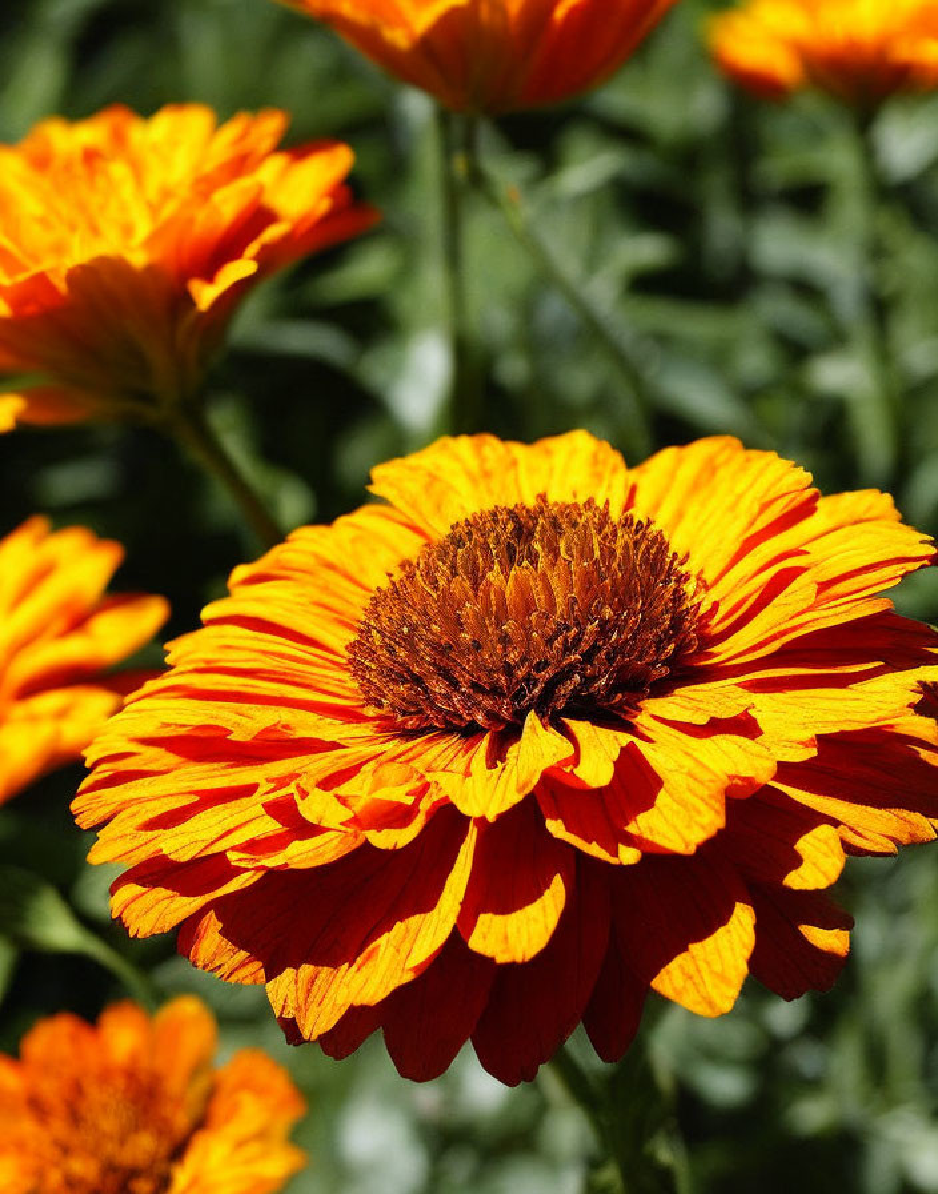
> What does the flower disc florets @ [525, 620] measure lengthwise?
2.9 cm
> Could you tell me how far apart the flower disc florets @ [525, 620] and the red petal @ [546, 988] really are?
3.2 cm
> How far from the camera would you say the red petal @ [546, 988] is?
16.3 cm
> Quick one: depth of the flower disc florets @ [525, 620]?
18.0 cm
